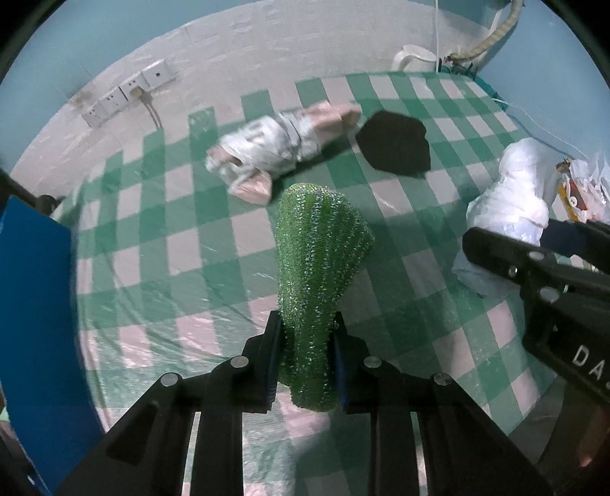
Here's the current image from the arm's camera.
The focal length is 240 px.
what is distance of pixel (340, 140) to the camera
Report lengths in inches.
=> 7.8 inches
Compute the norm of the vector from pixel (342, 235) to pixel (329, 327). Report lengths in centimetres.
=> 4.6 centimetres
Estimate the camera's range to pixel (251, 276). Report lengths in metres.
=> 0.166 metres
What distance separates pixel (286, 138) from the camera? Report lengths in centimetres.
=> 14.7 centimetres
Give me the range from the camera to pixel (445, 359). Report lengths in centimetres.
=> 13.6 centimetres
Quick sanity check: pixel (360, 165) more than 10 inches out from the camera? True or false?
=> false
